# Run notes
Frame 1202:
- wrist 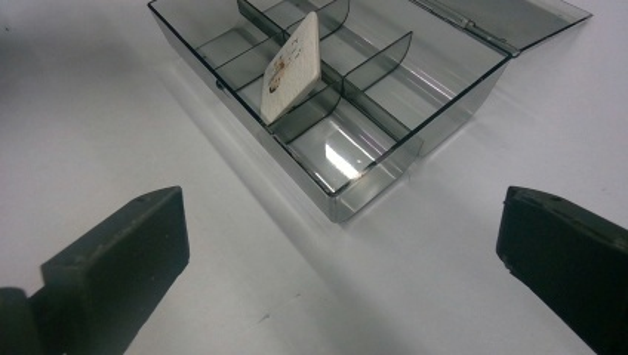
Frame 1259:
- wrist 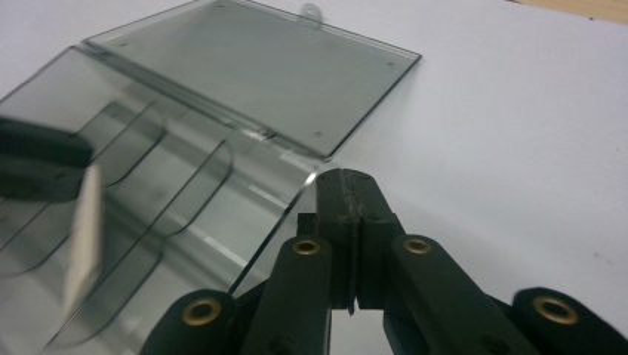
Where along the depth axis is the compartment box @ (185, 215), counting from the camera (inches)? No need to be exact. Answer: 7 inches
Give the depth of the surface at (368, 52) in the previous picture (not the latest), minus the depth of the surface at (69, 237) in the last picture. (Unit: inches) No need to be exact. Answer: 2 inches
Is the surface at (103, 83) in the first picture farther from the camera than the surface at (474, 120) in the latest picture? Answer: yes
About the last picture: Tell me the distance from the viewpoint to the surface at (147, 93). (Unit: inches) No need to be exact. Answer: 9 inches
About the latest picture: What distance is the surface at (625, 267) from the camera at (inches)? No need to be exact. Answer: 6 inches
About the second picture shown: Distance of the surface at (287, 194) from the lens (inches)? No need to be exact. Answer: 7 inches
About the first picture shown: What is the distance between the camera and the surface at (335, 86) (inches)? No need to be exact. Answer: 8 inches
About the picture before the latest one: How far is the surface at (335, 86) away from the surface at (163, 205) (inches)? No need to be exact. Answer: 6 inches
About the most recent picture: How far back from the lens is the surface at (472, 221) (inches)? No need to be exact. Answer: 6 inches
